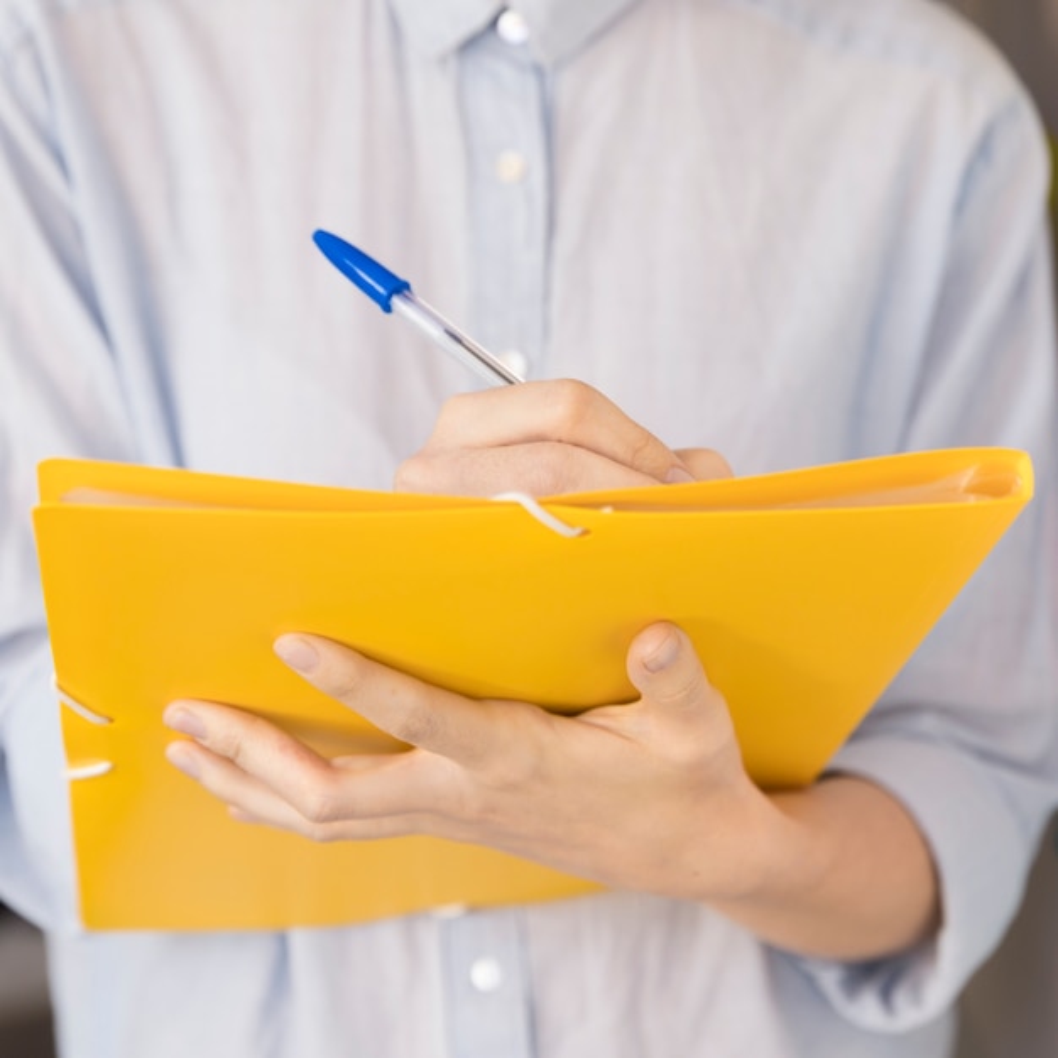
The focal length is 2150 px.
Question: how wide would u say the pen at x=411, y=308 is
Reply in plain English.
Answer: I'd put it at 0.7 centimetres.

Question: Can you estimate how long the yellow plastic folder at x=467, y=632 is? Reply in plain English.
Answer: It's about 28.7 centimetres long.

